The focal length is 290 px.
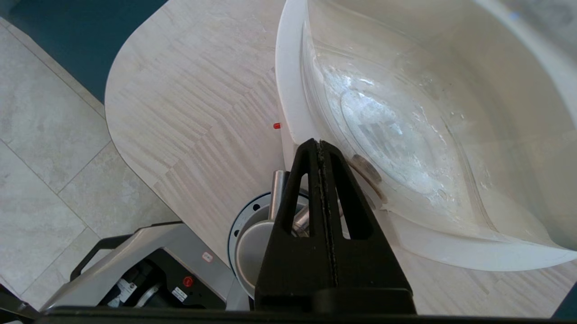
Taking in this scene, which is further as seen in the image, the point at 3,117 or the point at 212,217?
the point at 3,117

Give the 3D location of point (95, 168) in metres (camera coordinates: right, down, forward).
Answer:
(-0.836, 0.019, 1.229)

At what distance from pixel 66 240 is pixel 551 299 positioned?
59.19 inches

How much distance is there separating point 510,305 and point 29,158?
5.593 ft

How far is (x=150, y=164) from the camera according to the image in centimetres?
39.4

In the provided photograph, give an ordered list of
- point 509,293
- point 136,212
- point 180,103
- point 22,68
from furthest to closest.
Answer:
point 22,68 > point 136,212 > point 180,103 > point 509,293

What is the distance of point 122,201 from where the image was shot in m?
1.19

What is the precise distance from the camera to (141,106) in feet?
1.34

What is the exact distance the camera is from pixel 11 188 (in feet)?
4.07

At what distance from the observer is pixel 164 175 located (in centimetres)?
38.8

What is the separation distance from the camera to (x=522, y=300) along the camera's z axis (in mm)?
322

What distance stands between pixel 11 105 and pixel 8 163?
0.27m

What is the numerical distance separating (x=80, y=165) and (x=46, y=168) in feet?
0.53

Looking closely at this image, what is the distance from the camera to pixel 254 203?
330mm

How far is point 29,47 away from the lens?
137.4cm

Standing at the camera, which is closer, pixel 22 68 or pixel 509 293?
pixel 509 293

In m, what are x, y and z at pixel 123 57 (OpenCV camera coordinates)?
(-0.248, -0.160, 0.426)
